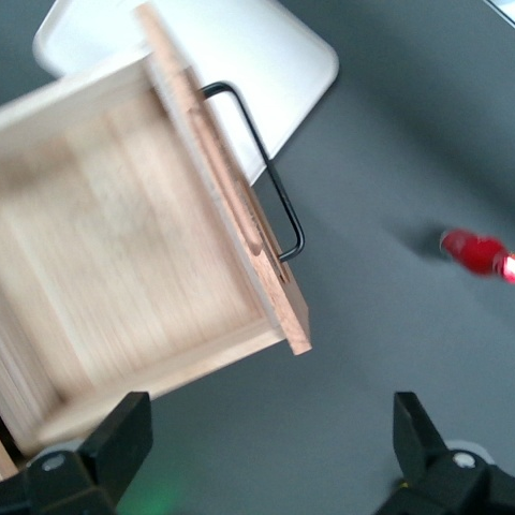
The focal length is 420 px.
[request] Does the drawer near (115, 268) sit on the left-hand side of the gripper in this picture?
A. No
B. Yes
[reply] B
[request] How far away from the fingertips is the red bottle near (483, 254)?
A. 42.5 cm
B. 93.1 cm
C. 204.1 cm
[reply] A
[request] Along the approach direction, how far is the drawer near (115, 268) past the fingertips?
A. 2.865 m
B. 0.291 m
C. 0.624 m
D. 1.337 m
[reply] B
